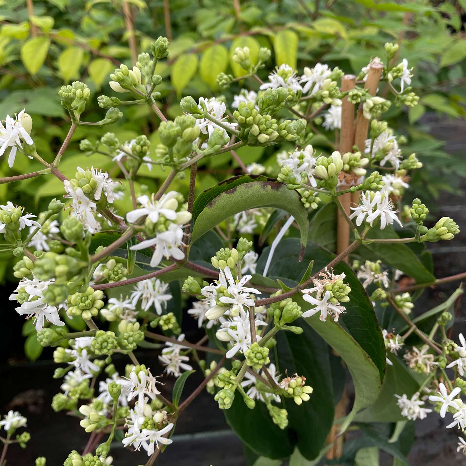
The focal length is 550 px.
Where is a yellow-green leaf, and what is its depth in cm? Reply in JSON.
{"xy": [213, 64], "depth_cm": 49.5}
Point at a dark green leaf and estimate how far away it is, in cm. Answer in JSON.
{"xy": [247, 202], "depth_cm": 25.5}
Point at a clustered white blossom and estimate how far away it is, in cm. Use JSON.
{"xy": [166, 236], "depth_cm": 21.0}
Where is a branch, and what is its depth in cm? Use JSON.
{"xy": [136, 278], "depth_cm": 25.4}
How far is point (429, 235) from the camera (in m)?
0.265
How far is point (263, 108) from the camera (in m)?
0.252
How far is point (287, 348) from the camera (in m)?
0.353
